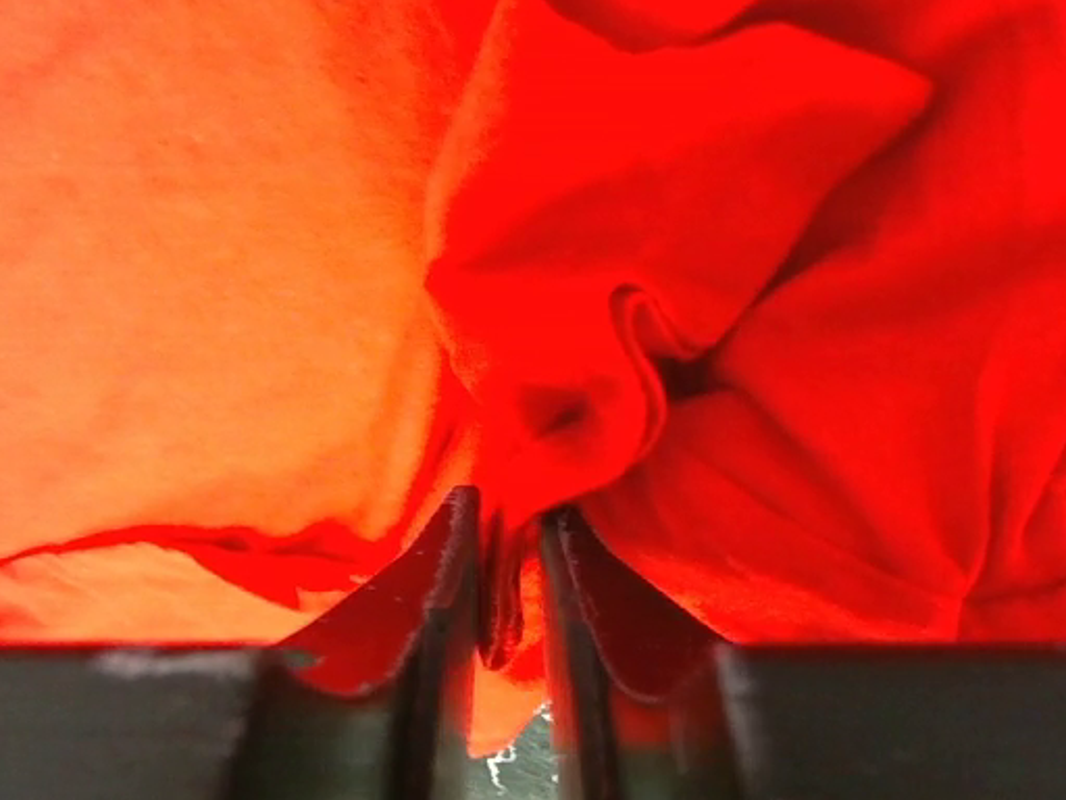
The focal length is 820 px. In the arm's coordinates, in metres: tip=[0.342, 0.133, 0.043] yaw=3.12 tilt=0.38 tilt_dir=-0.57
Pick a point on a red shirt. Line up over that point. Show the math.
Red shirt: pixel (675, 205)
Where the gripper would land: (557, 400)
Gap right in the picture ~ 0.022 m
Gap up in the picture ~ 0.052 m
Picture right, in the arm's axes = (cos(yaw), sin(yaw)) = (cos(3.12), sin(3.12)) = (-1.000, 0.022)
Picture up, in the arm's axes = (-sin(yaw), cos(yaw)) = (-0.022, -1.000)
Move = gap right * picture right + gap up * picture up = 0.022 * (-1.000, 0.022) + 0.052 * (-0.022, -1.000) = (-0.023, -0.052) m
Target = tip + move = (0.342, 0.133) + (-0.023, -0.052) = (0.319, 0.081) m
Distance to move = sqrt((-0.023)**2 + (-0.052)**2) = 0.057 m
Lined up already (within 0.02 m)? 0.057 >= 0.02, so no
